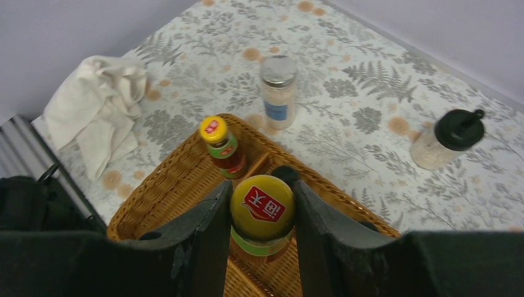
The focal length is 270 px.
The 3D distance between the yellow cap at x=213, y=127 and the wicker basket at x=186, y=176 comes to 8 inches.
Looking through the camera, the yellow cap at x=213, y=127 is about 13 inches away.
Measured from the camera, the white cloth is 21 inches away.
